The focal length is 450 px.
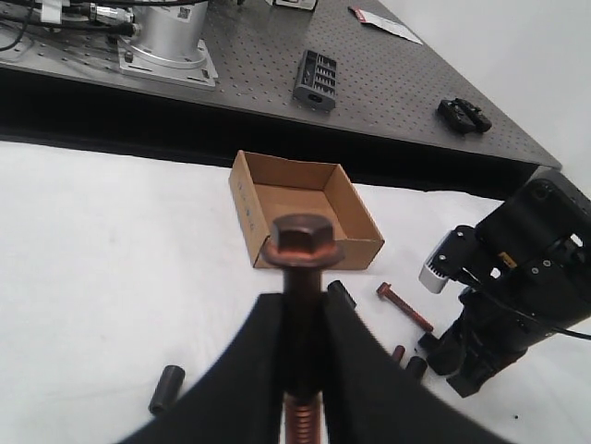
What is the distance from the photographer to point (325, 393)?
0.10 m

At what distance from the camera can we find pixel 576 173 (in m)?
0.93

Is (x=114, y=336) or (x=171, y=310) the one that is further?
(x=171, y=310)

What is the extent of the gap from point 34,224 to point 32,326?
11.4 cm

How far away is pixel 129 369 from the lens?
0.36m

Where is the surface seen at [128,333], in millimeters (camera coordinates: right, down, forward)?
(-140, 109, 384)

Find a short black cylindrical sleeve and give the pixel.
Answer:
(342,294)

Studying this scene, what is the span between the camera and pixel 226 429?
6.2cm

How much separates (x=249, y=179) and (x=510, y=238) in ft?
0.91

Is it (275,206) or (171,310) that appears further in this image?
(275,206)

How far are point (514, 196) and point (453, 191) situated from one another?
1.474 ft

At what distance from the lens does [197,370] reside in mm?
380

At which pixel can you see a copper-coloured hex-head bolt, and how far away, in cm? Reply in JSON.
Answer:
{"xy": [302, 242], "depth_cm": 10.2}

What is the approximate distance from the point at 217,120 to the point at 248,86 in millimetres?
95

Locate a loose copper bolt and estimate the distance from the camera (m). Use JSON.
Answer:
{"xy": [404, 308], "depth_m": 0.518}

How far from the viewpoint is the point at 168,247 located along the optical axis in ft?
1.55

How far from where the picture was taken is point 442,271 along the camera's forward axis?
0.39m

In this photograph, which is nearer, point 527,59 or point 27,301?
point 27,301

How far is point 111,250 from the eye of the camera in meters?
0.44

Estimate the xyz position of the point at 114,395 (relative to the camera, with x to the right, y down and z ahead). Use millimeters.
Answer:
(-135, 143, 342)
